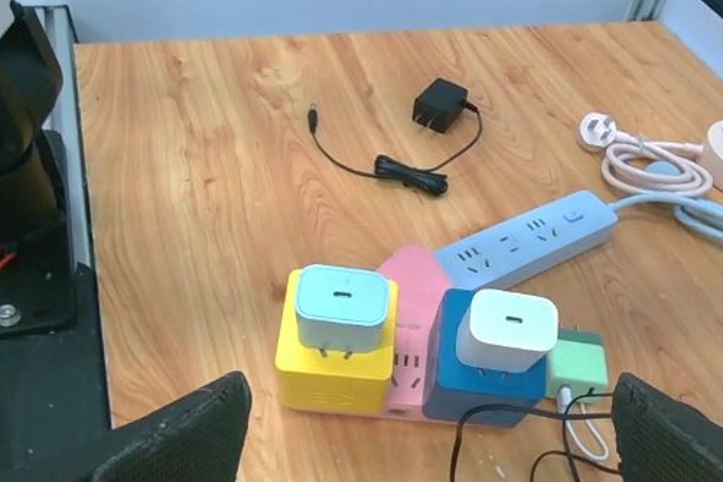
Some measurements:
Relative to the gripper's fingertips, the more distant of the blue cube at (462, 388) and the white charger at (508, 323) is the blue cube.
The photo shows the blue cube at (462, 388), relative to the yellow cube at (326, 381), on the right.
